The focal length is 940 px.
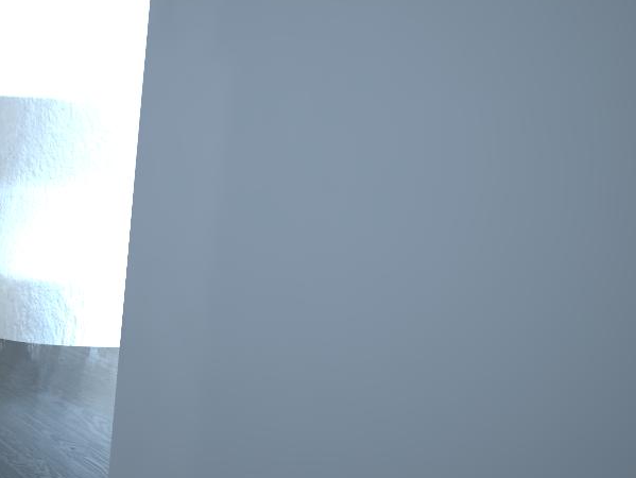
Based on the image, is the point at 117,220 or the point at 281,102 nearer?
the point at 281,102

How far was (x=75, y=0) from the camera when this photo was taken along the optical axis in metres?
7.08

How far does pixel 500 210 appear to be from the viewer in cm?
52

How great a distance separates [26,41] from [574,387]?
6970mm

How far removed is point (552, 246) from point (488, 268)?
0.05 metres

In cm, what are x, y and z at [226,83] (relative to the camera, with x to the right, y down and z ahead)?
(-7, -12, 75)

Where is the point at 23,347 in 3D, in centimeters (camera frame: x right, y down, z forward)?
(-179, 66, 579)

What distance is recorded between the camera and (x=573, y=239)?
1.56ft

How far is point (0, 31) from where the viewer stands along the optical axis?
6762 millimetres

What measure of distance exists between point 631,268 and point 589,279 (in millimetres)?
24

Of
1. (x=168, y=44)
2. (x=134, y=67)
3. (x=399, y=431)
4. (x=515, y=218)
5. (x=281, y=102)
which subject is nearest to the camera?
(x=515, y=218)

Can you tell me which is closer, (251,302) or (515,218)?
(515,218)

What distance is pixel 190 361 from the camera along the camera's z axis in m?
0.77

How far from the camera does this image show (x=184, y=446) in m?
0.77

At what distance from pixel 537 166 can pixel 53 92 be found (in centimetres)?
696

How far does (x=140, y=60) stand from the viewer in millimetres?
7452

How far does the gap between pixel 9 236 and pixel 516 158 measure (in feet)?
20.1

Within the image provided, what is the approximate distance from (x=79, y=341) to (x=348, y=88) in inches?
222

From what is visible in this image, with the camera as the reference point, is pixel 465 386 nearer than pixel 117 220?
Yes

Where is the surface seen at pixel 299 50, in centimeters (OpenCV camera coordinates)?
(-1, -14, 67)

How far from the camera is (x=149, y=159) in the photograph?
0.85 metres

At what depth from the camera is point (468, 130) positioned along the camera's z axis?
21.1 inches

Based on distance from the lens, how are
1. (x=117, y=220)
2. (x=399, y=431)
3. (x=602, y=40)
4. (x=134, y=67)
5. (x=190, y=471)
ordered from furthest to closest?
(x=134, y=67), (x=117, y=220), (x=190, y=471), (x=399, y=431), (x=602, y=40)
